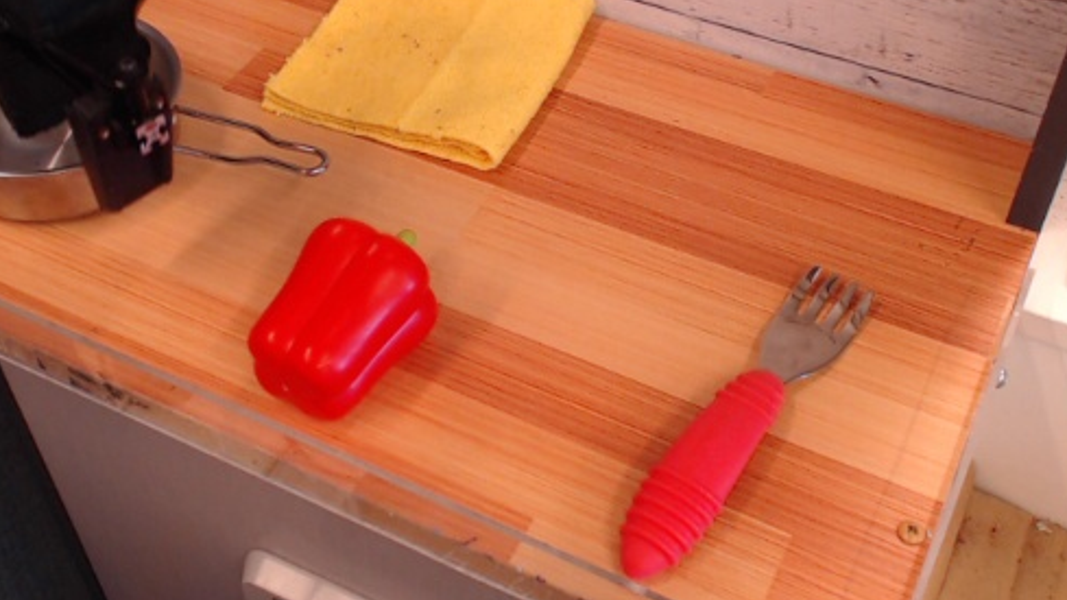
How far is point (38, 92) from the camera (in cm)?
46.8
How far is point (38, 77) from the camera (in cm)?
46.4
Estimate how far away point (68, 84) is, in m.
0.428
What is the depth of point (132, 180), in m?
0.441
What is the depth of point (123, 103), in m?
0.409
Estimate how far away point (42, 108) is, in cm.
47.3
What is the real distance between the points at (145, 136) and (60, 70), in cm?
4.3
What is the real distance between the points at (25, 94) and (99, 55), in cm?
8.0
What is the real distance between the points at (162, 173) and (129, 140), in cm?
3.6
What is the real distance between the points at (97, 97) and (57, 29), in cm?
2.4
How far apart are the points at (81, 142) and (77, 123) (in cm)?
0.9
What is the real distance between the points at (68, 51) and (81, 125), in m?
0.023
